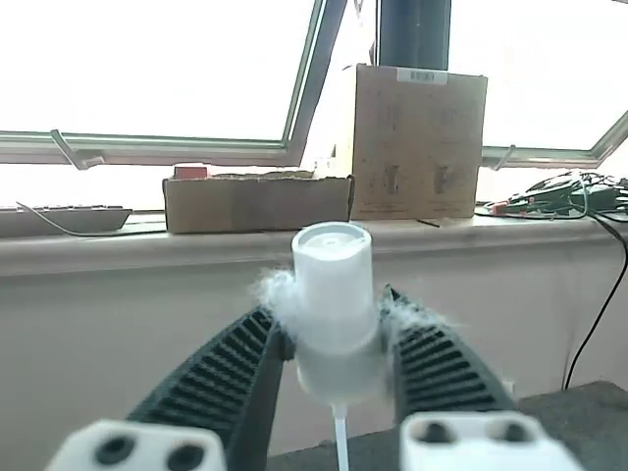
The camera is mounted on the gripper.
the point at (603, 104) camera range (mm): 905
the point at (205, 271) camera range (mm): 456
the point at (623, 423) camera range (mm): 611
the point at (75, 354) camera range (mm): 423
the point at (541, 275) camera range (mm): 623
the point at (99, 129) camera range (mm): 656
